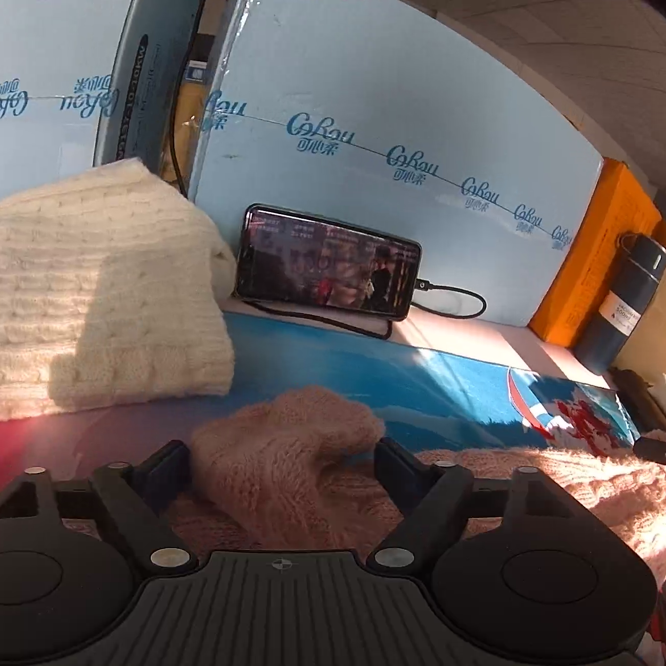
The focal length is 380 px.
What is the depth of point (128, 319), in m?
0.17
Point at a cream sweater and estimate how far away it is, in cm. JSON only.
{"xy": [73, 294], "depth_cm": 17.5}
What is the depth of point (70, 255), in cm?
19.5
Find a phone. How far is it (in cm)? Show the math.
Location: (295, 257)
Endpoints: (321, 306), (335, 220)
Apparent span = √((335 − 321)² + (306 − 220)²) = 87 px
True span ≈ 7.0 cm
Depth = focal length × true span ÷ apparent span = 380 × 7.0 ÷ 87 = 30.6 cm
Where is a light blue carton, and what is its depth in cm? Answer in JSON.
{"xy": [357, 111], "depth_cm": 24.3}
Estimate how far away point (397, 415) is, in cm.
22.8
